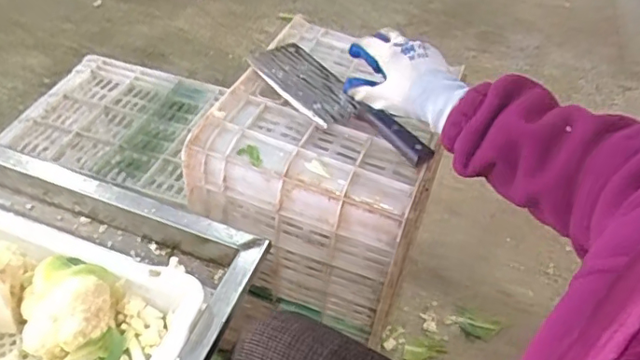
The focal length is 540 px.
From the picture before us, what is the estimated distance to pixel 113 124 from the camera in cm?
87.0

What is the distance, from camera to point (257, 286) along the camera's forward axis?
2.455 ft

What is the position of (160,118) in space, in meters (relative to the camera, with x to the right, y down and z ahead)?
(-0.256, -0.098, 0.875)

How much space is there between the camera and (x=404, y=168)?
60.6 cm

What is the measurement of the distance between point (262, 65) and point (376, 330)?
1.254 ft

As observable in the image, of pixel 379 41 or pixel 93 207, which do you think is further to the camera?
pixel 93 207

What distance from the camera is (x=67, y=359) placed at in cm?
52.0

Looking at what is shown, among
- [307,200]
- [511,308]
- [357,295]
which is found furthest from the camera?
[511,308]

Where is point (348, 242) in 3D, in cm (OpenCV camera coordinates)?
(3.3, 7.1, 62.3)

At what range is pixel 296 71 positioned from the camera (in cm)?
69.9

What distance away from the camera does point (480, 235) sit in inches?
47.09

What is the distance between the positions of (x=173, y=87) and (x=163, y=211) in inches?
14.04

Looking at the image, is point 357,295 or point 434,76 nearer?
point 434,76

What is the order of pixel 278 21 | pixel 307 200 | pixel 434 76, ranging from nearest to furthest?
1. pixel 434 76
2. pixel 307 200
3. pixel 278 21

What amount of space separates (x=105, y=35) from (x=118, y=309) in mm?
1140

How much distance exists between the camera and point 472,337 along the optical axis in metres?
1.01

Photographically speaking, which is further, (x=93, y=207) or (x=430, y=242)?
(x=430, y=242)

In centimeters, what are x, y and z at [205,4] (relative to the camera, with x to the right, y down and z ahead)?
(-34.8, -53.5, 165.1)

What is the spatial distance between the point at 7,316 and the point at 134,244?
0.529ft

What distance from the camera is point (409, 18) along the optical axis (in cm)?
169.5

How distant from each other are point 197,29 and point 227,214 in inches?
47.97

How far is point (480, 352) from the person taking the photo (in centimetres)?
99.1

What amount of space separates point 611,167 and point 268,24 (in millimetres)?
1358
